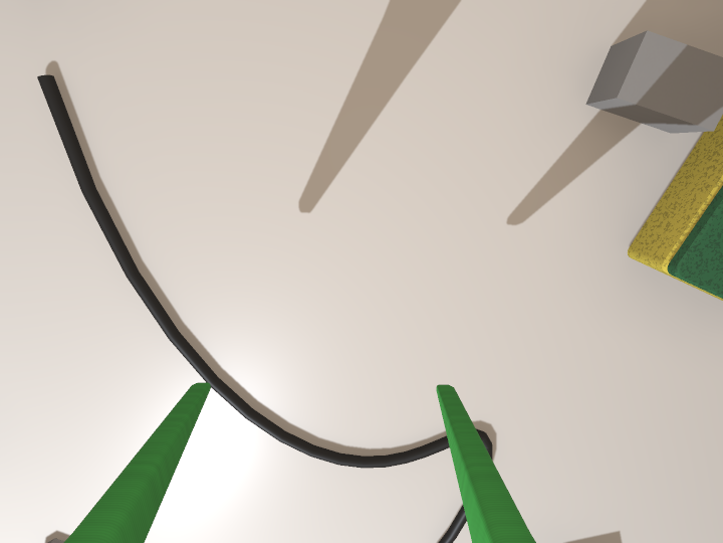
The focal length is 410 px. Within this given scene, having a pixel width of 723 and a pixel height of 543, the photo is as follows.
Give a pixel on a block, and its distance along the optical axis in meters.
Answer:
(661, 84), 0.146 meters

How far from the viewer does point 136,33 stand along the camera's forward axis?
165mm

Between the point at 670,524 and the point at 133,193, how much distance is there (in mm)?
332

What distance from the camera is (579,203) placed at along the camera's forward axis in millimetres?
180

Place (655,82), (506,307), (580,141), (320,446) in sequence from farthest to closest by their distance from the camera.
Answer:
(320,446)
(506,307)
(580,141)
(655,82)

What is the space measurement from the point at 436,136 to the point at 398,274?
0.063 meters

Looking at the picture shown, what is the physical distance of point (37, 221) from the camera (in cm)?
18.8

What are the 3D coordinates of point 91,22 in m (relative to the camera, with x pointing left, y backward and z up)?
(0.109, -0.164, 0.100)

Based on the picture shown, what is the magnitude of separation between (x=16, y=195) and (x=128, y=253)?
5.5 centimetres

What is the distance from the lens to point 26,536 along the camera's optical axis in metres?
0.242

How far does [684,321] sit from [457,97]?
152mm

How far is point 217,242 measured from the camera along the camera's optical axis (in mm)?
189

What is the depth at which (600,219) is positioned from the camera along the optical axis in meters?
0.182

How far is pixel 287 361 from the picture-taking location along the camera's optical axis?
0.205m

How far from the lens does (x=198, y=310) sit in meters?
0.199

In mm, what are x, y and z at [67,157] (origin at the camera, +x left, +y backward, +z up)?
(129, -179, 50)

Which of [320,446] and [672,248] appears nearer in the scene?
[672,248]

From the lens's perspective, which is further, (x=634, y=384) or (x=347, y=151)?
(x=634, y=384)
